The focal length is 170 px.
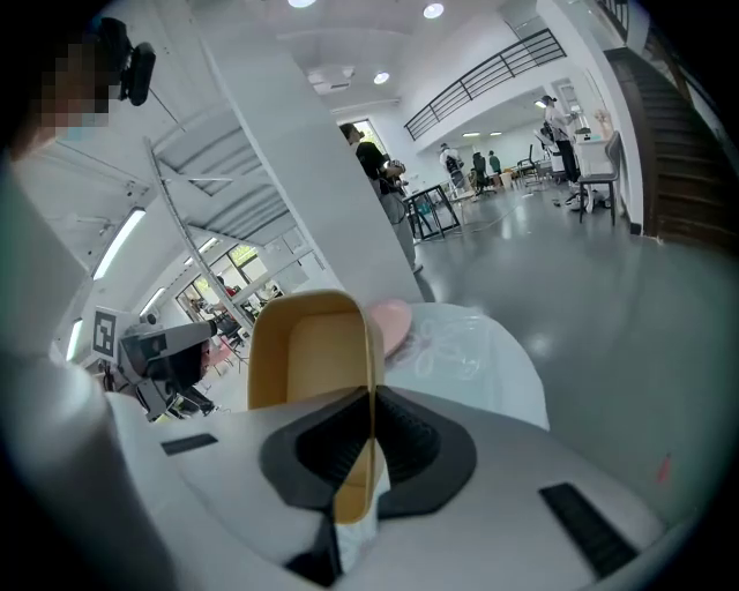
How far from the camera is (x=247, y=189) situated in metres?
0.67

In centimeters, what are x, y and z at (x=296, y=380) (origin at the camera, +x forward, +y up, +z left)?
(14.3, -7.5, 6.9)

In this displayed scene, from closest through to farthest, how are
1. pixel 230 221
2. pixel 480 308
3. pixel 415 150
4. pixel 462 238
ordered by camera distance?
pixel 230 221 → pixel 480 308 → pixel 462 238 → pixel 415 150

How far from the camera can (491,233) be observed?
1829 mm

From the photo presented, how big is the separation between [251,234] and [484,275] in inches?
80.83

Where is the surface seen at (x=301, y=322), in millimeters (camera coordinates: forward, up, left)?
(150, -22, 63)

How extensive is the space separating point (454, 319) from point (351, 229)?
397 millimetres

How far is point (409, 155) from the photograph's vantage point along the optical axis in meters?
4.48

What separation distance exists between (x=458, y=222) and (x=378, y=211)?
8.344ft

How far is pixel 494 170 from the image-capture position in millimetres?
3437

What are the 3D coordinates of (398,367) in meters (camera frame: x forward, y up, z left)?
(0.363, -0.152, -0.060)

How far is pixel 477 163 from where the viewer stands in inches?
122.94

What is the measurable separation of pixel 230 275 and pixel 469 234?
17.529ft

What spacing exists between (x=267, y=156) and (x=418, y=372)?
0.69 meters

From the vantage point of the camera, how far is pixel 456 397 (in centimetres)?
25.4

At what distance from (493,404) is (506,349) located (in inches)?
4.45

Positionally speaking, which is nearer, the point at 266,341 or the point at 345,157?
the point at 266,341

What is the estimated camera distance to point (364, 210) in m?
0.53

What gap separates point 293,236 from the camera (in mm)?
4117

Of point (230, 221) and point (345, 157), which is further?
point (230, 221)

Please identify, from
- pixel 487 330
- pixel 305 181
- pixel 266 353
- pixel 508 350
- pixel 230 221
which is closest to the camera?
pixel 266 353

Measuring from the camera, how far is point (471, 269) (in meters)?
1.50

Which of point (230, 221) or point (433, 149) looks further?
point (433, 149)
